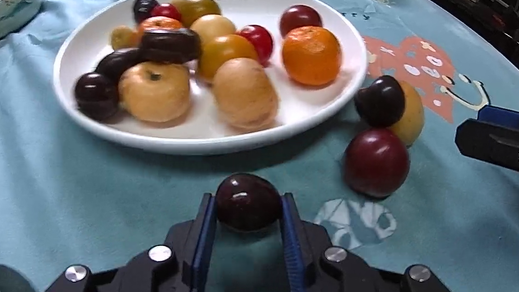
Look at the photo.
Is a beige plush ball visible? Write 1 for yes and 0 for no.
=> 0
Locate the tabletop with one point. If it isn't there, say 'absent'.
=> (x=17, y=186)
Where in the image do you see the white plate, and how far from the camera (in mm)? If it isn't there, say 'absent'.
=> (x=173, y=145), 129 mm
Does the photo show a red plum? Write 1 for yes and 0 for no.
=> 1
